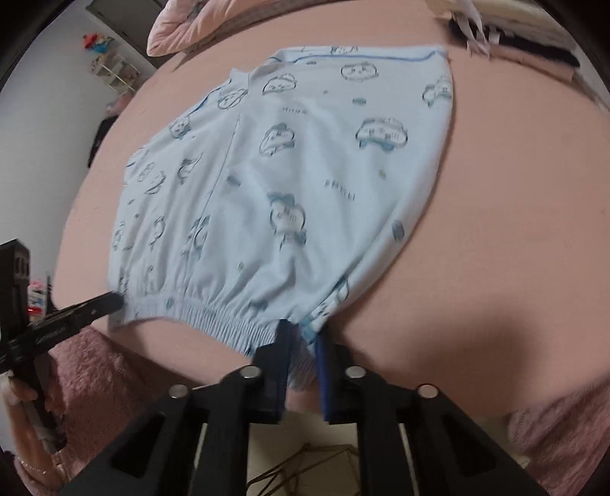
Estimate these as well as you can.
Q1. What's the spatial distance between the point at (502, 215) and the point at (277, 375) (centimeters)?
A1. Approximately 16.6 cm

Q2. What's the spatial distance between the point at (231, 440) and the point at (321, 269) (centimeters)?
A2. Approximately 10.1 cm

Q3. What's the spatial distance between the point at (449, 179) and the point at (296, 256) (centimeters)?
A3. Approximately 11.8 cm

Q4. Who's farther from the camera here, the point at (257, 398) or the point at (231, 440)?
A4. The point at (257, 398)

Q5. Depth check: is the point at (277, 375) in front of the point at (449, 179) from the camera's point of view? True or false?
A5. True

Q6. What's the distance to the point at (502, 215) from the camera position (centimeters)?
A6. Approximately 11.6 cm

